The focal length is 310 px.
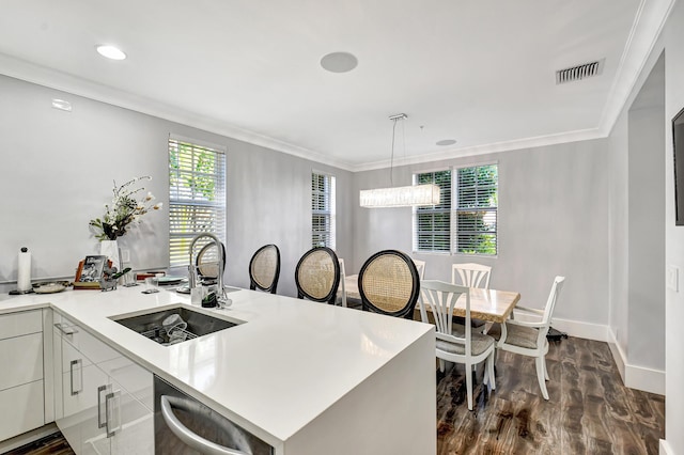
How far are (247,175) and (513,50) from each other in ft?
10.2

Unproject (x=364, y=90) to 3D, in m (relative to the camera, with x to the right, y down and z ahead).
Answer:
(0.21, -1.23, 2.82)

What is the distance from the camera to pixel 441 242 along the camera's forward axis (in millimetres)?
5094

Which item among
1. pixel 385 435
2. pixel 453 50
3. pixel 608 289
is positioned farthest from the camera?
pixel 608 289

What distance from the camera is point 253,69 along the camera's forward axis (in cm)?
248

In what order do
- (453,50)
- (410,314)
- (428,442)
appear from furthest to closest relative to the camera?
(453,50) → (410,314) → (428,442)

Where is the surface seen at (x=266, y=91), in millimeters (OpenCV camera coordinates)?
(-687, -1243, 2871)

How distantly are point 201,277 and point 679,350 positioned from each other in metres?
2.75

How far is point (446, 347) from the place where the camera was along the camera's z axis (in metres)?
2.54

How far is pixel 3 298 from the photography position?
2102mm

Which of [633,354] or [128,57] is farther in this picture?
[633,354]

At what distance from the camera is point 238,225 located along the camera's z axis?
12.9 ft

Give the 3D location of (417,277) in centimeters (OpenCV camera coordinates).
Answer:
(43, 29, 181)

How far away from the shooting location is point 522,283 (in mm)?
4379

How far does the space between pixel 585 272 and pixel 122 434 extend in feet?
15.8

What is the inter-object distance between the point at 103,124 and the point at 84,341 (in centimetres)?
214

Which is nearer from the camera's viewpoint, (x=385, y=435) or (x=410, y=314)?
(x=385, y=435)

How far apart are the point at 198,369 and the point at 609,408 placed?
3005 mm

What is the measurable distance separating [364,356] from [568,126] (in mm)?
4136

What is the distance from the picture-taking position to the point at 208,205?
144 inches

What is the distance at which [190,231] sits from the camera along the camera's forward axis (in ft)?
11.4

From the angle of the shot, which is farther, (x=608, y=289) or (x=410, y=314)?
(x=608, y=289)

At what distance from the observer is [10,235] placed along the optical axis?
7.63 feet
